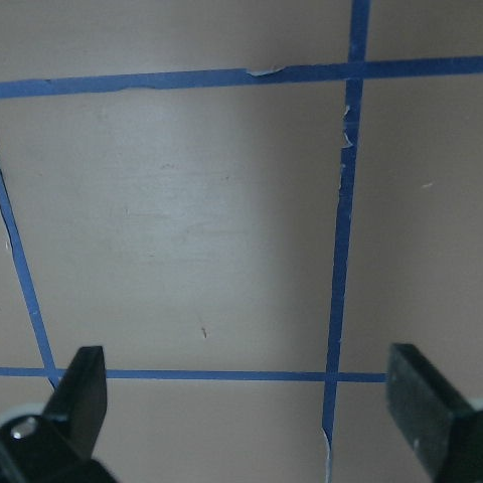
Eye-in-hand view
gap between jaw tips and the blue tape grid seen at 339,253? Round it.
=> About 19cm
